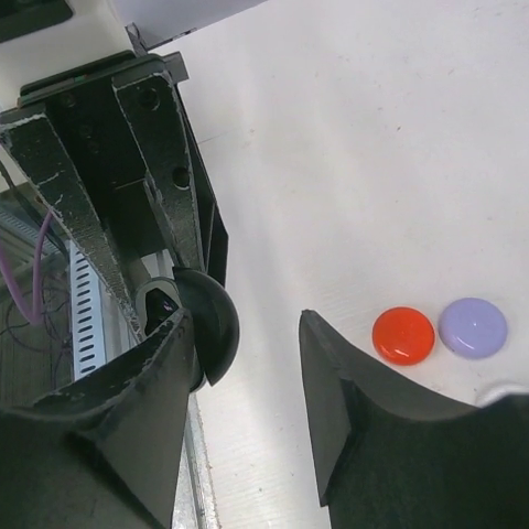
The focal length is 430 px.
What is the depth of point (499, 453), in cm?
3.8
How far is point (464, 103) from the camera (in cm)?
44.1
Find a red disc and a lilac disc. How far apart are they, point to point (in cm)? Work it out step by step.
Red disc: pixel (402, 333), depth: about 34.9 cm
Lilac disc: pixel (472, 324), depth: about 33.6 cm
Offset across the image: about 5.2 cm
Depth offset = 34.9 - 33.6 = 1.3 cm
Total distance = sqrt(offset across the image^2 + depth offset^2) = sqrt(5.2^2 + 1.3^2) = 5.4 cm
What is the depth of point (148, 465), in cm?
8.3
